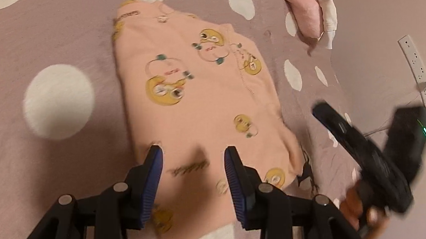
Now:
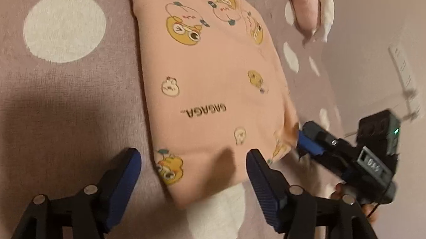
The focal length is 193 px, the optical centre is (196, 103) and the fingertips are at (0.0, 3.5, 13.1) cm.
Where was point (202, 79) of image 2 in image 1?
[184, 138]
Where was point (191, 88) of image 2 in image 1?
[175, 148]
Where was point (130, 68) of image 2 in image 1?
[119, 135]
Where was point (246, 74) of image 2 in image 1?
[232, 121]
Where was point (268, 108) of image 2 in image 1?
[255, 152]
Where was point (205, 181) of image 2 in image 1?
[193, 225]
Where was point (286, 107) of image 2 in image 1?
[281, 139]
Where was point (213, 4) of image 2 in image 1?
[198, 46]
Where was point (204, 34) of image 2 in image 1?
[187, 88]
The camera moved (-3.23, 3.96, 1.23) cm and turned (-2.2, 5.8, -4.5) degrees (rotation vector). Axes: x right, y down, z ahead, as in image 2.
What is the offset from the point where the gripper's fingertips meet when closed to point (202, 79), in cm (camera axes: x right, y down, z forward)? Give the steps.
Same point in image 1: (184, 138)
Lens distortion: small
Corrected for the turn = (184, 138) rotated by (2.2, -5.8, 4.5) degrees = (162, 129)
Shift in y = 129 - 79 = 50 px
Pixels from centre = 129 - 103 = 26 px
Depth = (focal length * move down - pixels from centre * move ahead) / shift = (193 * 3.96 - 26 * 1.23) / 50 = (764.28 - 31.98) / 50 = 732.3 / 50 = 14.6 cm
Right of the camera = (x - centre x) * depth / focal length = (202 - 196) * 14.6 / 193 = 0.5 cm
Down from the camera = (y - centre y) * depth / focal length = (79 - 103) * 14.6 / 193 = -1.8 cm
From the fingertips = (right, down, depth) - fingertips = (0.5, -1.8, 14.6) - (0.0, 3.5, 13.1) = (0.5, -5.3, 1.5) cm
Between the fingers? no
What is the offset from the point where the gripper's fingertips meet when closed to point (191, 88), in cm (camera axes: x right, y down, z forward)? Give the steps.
Same point in image 1: (175, 148)
Lens distortion: small
Corrected for the turn = (175, 148) rotated by (2.2, -5.8, 4.5) degrees = (152, 138)
Shift in y = 138 - 88 = 50 px
Pixels from centre = 138 - 103 = 35 px
Depth = (focal length * move down - pixels from centre * move ahead) / shift = (193 * 3.96 - 35 * 1.23) / 50 = (764.28 - 43.05) / 50 = 721.23 / 50 = 14.4 cm
Right of the camera = (x - centre x) * depth / focal length = (191 - 196) * 14.4 / 193 = -0.4 cm
Down from the camera = (y - centre y) * depth / focal length = (88 - 103) * 14.4 / 193 = -1.1 cm
From the fingertips = (right, down, depth) - fingertips = (-0.4, -1.1, 14.4) - (0.0, 3.5, 13.1) = (-0.4, -4.6, 1.3) cm
Between the fingers? no
